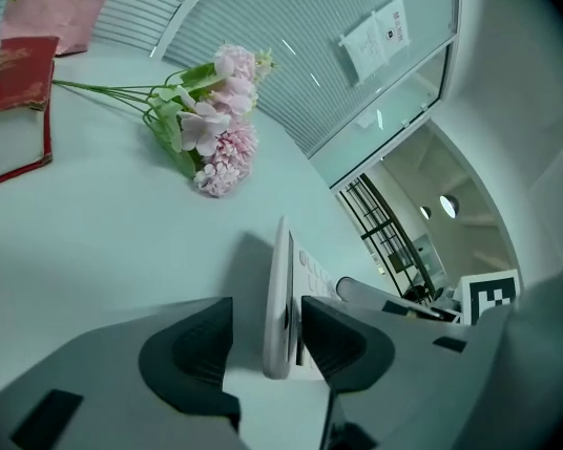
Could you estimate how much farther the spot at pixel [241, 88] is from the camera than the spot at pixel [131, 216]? 0.8 in
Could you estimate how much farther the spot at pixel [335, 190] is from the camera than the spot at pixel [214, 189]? 76.9 in
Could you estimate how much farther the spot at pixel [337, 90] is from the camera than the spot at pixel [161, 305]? 25.7 in
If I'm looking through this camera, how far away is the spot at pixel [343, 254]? 13.3 in
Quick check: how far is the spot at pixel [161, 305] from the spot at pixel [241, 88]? 6.8 in
